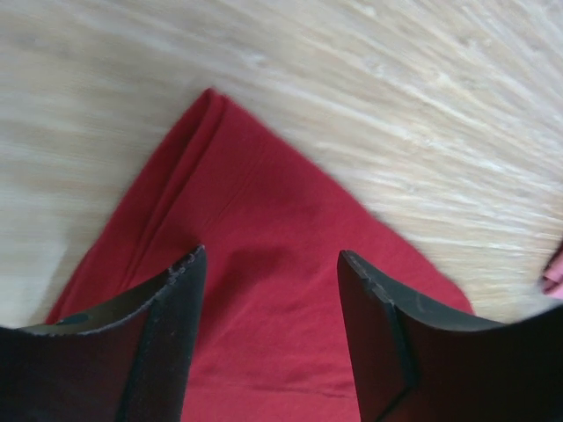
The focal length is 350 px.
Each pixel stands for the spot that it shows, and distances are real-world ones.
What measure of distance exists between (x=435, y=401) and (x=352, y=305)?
58mm

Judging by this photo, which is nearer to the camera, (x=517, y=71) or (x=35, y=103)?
(x=35, y=103)

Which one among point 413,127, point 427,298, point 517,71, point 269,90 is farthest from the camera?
point 517,71

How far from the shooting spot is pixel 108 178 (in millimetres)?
127

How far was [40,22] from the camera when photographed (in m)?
0.10

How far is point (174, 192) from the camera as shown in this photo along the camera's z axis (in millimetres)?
141

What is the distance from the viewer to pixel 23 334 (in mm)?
41

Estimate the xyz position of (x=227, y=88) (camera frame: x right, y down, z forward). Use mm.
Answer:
(-21, -49, 134)

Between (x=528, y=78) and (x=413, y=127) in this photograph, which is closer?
(x=413, y=127)

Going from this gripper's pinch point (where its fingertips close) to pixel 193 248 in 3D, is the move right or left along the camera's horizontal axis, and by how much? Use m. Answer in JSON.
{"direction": "left", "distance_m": 0.037}

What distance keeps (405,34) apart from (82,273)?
0.589 feet

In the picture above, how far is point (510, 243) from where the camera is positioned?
1.054 feet

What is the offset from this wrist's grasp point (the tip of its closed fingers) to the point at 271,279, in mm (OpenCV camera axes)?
(-3, 17, 35)

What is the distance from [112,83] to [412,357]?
120 millimetres

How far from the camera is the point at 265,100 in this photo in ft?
0.47

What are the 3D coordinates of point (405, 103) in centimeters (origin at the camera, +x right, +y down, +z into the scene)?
(6.6, -5.9, 18.3)

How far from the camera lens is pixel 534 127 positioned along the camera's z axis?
0.26 m

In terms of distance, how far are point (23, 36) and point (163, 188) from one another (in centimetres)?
6.3

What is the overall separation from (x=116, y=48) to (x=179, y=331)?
0.09 metres

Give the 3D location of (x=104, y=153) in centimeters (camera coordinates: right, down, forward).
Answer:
(-6.4, -2.1, 12.3)

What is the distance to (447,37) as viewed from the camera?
179 millimetres

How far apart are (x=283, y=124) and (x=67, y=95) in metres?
0.08

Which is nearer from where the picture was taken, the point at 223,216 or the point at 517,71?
the point at 223,216

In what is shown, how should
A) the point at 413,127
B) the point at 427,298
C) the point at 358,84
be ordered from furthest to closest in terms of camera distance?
the point at 413,127
the point at 358,84
the point at 427,298

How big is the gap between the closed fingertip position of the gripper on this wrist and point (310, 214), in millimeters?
39

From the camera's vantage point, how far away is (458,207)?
25.1 centimetres

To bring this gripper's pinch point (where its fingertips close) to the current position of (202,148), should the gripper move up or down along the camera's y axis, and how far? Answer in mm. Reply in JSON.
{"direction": "up", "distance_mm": 44}
